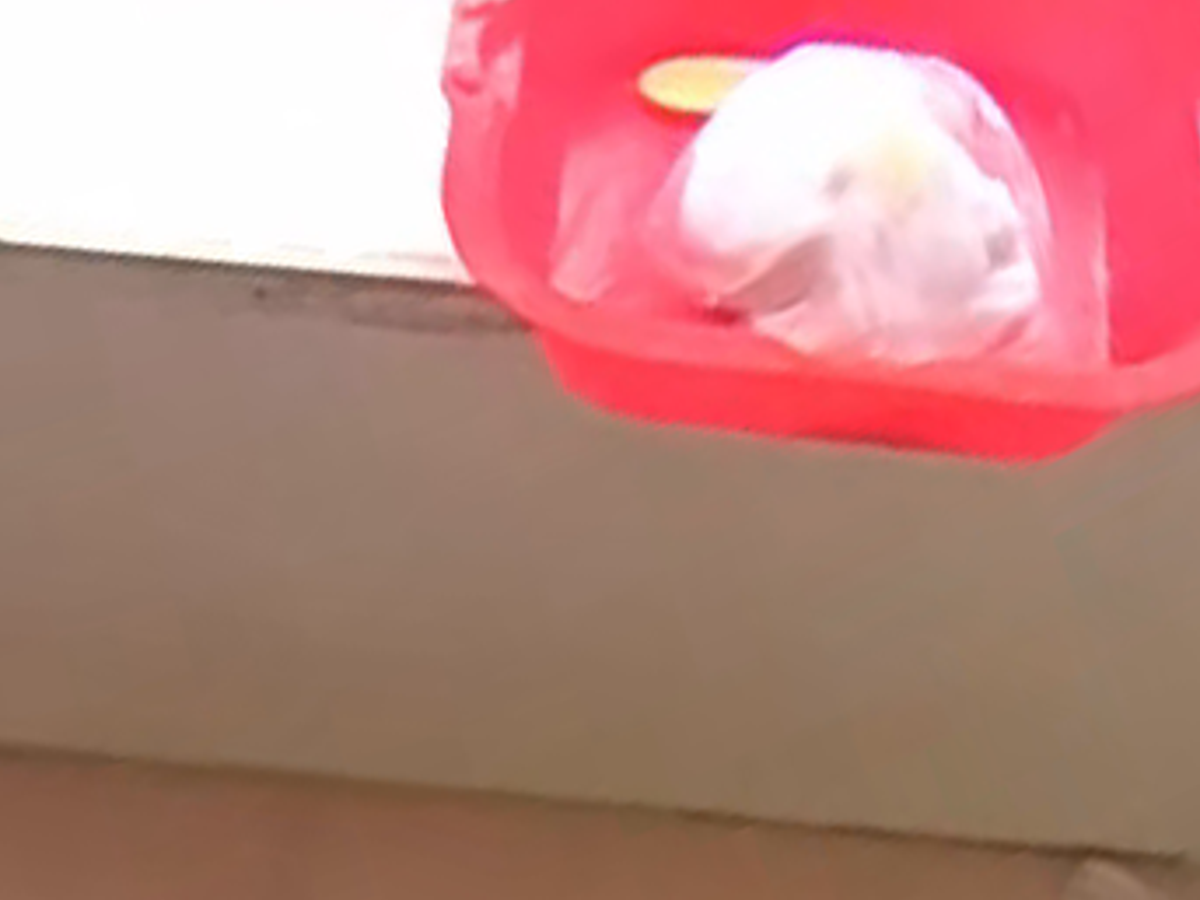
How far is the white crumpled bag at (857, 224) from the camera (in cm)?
57.7
